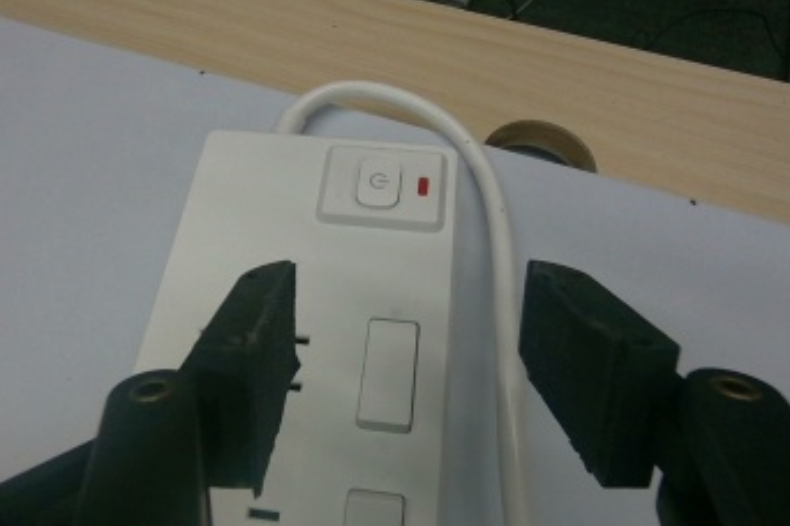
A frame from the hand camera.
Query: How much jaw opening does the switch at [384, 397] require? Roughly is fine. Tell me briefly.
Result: Somewhere near 14 millimeters.
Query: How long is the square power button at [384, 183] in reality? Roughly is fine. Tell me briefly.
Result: Probably 38 millimeters.
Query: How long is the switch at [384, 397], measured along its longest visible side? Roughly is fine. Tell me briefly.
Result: Best guess, 29 millimeters.
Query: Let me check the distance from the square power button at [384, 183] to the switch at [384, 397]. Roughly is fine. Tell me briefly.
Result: I'd say 65 millimeters.
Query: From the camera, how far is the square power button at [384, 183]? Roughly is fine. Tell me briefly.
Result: Estimated at 155 millimeters.
